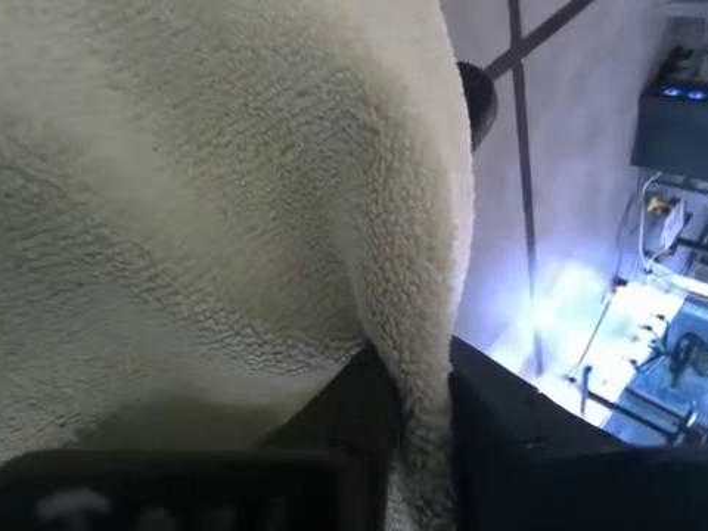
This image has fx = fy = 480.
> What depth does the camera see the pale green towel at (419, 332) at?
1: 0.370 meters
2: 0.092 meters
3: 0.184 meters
2
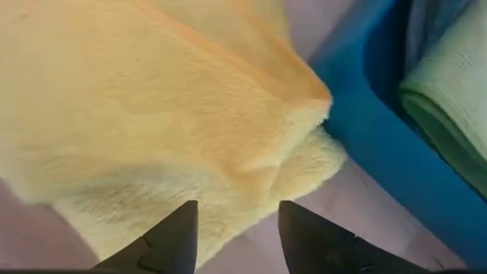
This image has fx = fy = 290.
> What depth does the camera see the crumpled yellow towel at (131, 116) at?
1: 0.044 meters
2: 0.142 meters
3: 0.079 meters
2
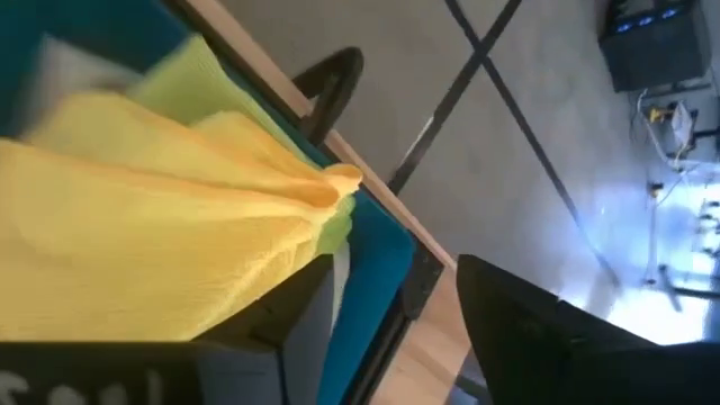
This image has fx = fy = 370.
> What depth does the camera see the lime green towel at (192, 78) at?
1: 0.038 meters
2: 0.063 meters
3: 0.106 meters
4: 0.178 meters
4
